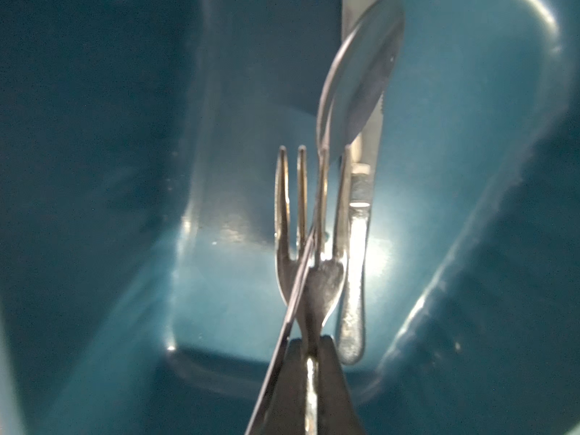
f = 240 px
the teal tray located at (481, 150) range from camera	4.0 inches
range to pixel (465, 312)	4.4 inches
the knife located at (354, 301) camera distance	5.2 inches
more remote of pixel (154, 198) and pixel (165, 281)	pixel (165, 281)
